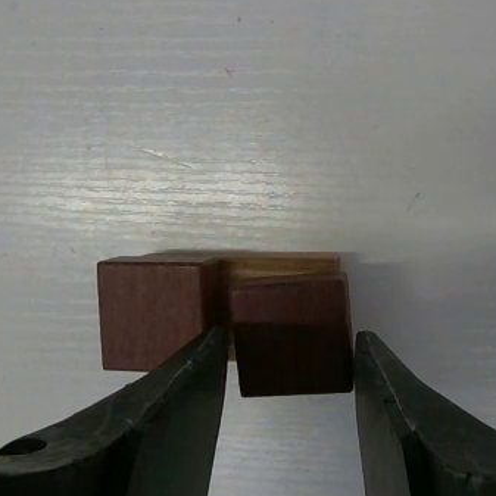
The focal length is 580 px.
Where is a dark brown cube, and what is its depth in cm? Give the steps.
Position in the image: (292, 330)
Edges: (234, 341), (350, 331)
Span in the image = sqrt((350 - 234)**2 + (341 - 331)**2) = 116 px
Physical span ~ 2.9 cm
Distance from the camera = focal length * physical span / span in the image = 580 * 2.9 / 116 = 14.5 cm
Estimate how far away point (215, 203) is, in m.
0.174
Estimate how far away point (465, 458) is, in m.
0.070
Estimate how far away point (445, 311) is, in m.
0.169
